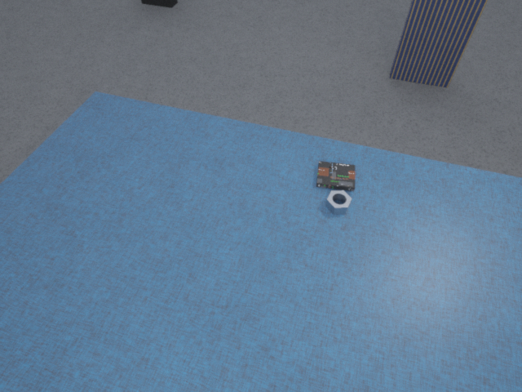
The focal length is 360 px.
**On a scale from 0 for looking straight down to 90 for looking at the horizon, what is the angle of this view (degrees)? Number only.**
39

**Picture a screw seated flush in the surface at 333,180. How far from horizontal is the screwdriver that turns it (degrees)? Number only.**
90

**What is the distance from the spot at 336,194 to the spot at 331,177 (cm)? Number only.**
4.8

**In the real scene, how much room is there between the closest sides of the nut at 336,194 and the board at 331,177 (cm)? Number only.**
1.9

